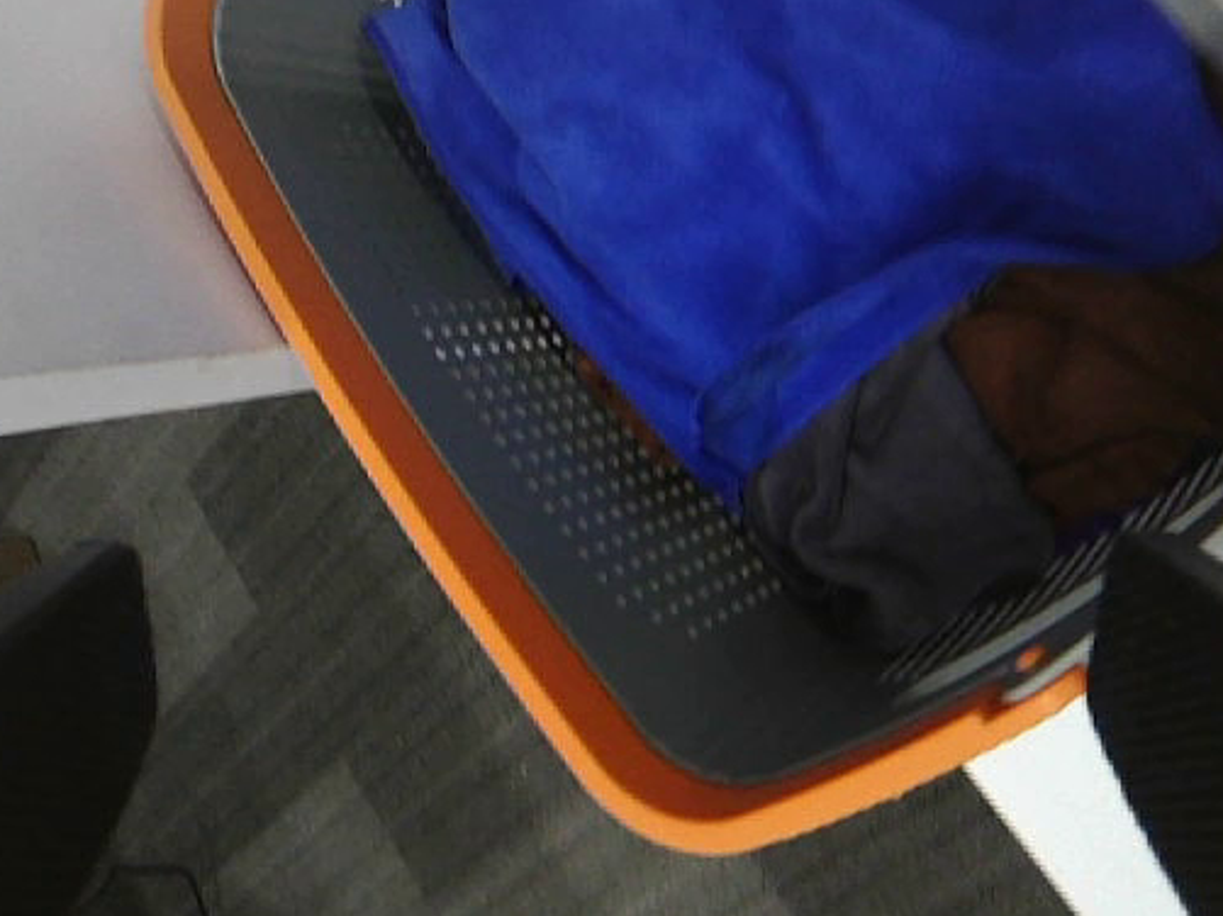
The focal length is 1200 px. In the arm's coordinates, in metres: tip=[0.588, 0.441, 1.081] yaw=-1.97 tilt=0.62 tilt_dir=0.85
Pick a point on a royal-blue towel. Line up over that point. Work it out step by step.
Royal-blue towel: pixel (795, 96)
Where the gripper would land: (1167, 271)
Gap right in the picture ≈ -0.114 m
Gap up in the picture ≈ 0.053 m
Picture right, in the arm's axes = (cos(yaw), sin(yaw)) = (cos(-1.97), sin(-1.97)) = (-0.389, -0.921)
Picture up, in the arm's axes = (-sin(yaw), cos(yaw)) = (0.921, -0.389)
Move = gap right * picture right + gap up * picture up = -0.114 * (-0.389, -0.921) + 0.053 * (0.921, -0.389) = (0.093, 0.084) m
New position = tip + move = (0.588, 0.441) + (0.093, 0.084) = (0.681, 0.525) m
Distance to move = sqrt(0.093^2 + 0.084^2) = 0.125 m
Lined up to begin with (within 0.02 m)? 0.125 >= 0.02, so no
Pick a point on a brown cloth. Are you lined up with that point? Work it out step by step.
Brown cloth: pixel (1138, 359)
Where the gripper would land: (1167, 271)
Gap right in the picture ≈ -0.004 m
Gap up in the picture ≈ -0.027 m
Picture right, in the arm's axes = (cos(yaw), sin(yaw)) = (cos(-1.97), sin(-1.97)) = (-0.389, -0.921)
Picture up, in the arm's axes = (-sin(yaw), cos(yaw)) = (0.921, -0.389)
Move = gap right * picture right + gap up * picture up = -0.004 * (-0.389, -0.921) + (-0.027) * (0.921, -0.389) = (-0.023, 0.014) m
New position = tip + move = (0.588, 0.441) + (-0.023, 0.014) = (0.565, 0.455) m
Distance to move = sqrt((-0.023)^2 + 0.014^2) = 0.027 m
Lined up (within 0.02 m)? 0.027 >= 0.02, so no
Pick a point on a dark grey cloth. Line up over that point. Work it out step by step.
Dark grey cloth: pixel (895, 510)
Where the gripper would land: (1167, 271)
Gap right in the picture ≈ -0.068 m
Gap up in the picture ≈ -0.082 m
Picture right, in the arm's axes = (cos(yaw), sin(yaw)) = (cos(-1.97), sin(-1.97)) = (-0.389, -0.921)
Picture up, in the arm's axes = (-sin(yaw), cos(yaw)) = (0.921, -0.389)
Move = gap right * picture right + gap up * picture up = -0.068 * (-0.389, -0.921) + (-0.082) * (0.921, -0.389) = (-0.049, 0.095) m
New position = tip + move = (0.588, 0.441) + (-0.049, 0.095) = (0.539, 0.536) m
Distance to move = sqrt((-0.049)^2 + 0.095^2) = 0.107 m
Lined up to begin with (within 0.02 m)? 0.107 >= 0.02, so no
